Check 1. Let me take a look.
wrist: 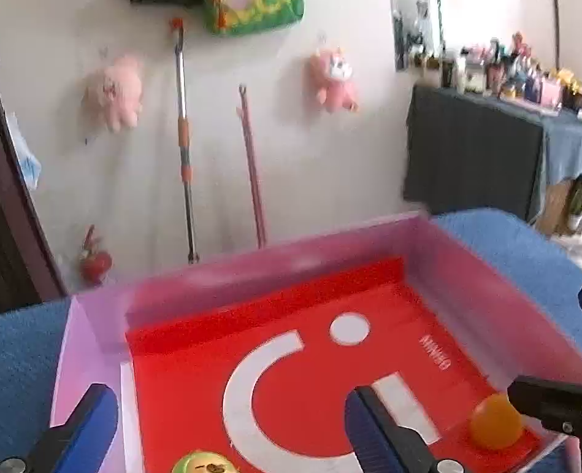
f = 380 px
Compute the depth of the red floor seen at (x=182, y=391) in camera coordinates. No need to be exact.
around 26 cm

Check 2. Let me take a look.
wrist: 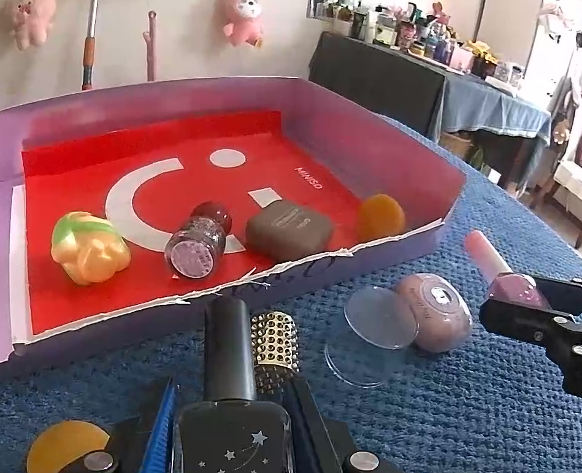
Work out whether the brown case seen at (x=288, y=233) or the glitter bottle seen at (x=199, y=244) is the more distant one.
the brown case

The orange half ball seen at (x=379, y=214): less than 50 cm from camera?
yes

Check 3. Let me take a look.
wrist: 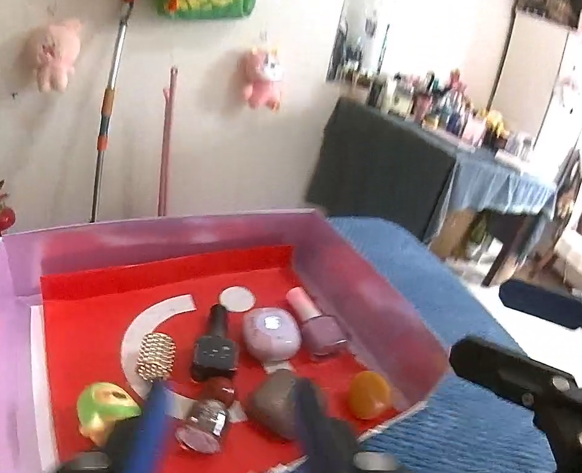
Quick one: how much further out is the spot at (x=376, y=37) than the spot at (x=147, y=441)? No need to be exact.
around 150 cm

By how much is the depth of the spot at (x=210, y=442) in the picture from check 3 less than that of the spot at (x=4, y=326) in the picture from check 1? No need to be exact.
12 cm

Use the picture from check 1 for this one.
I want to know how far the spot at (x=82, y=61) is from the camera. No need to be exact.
around 102 cm

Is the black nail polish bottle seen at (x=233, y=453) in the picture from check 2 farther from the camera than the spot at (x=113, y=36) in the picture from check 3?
no

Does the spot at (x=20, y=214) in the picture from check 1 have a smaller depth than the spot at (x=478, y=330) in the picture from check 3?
no

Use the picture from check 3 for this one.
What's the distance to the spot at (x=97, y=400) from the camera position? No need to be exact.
around 19 cm

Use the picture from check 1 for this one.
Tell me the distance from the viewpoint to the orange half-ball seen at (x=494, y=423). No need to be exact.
around 20 cm

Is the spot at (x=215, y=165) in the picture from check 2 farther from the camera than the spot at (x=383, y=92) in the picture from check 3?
no

